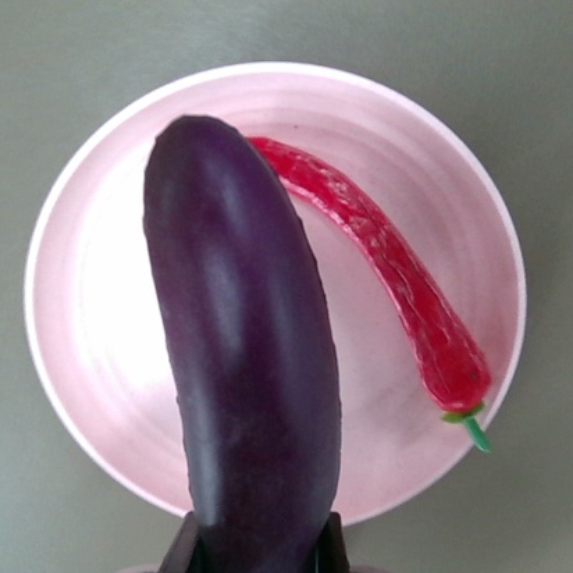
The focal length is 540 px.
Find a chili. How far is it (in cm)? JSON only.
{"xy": [387, 284], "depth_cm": 21.2}
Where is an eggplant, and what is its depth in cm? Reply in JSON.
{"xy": [242, 376], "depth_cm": 12.4}
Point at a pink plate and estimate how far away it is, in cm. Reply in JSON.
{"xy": [96, 417], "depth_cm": 23.2}
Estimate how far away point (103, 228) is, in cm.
21.5
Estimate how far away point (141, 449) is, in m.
0.242
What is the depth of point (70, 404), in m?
0.222
